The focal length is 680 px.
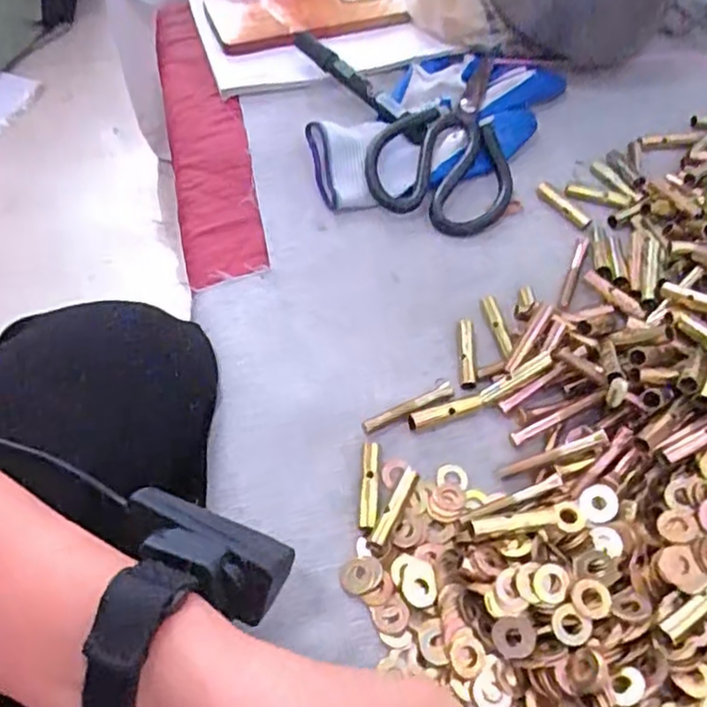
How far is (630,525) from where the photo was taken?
323 mm

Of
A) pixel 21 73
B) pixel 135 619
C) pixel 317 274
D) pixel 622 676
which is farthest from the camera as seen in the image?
pixel 21 73

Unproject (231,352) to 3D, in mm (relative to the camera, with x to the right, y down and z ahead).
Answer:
(-69, -1, 389)

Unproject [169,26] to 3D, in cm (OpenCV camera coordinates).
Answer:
(-14.8, -26.3, 55.1)

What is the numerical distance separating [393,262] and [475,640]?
22.7 cm

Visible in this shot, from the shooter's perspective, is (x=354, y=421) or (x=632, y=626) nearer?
(x=632, y=626)

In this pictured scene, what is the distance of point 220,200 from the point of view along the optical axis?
17.85 inches

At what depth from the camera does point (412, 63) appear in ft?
1.686

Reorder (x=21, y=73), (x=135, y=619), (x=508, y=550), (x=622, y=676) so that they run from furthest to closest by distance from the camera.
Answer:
(x=21, y=73)
(x=508, y=550)
(x=622, y=676)
(x=135, y=619)

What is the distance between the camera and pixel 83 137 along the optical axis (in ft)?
3.503

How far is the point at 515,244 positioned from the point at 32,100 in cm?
91.1

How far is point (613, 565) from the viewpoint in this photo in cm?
31.2

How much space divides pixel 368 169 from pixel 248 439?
0.203 meters

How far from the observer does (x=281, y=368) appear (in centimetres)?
38.7

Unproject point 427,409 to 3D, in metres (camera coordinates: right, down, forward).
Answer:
(0.039, 0.029, 0.358)

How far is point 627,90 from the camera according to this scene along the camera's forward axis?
0.525m

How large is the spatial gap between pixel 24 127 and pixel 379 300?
879mm

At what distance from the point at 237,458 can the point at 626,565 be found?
195 mm

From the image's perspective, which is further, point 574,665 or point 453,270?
point 453,270

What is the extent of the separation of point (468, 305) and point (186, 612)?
24.7 cm

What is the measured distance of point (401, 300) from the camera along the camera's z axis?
16.47 inches

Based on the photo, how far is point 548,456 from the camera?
13.81 inches

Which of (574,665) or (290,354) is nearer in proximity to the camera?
(574,665)
